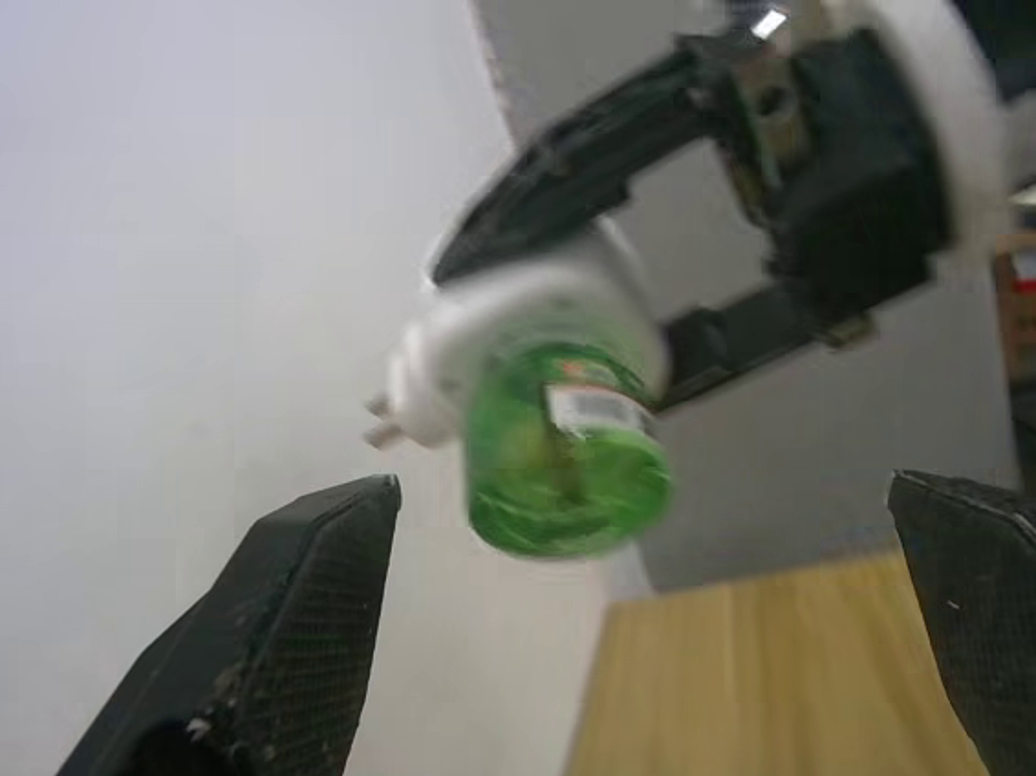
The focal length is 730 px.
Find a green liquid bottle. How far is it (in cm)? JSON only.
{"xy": [568, 465], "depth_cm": 12.4}
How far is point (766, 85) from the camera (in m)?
0.129
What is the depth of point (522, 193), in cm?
14.4
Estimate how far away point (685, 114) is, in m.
0.136
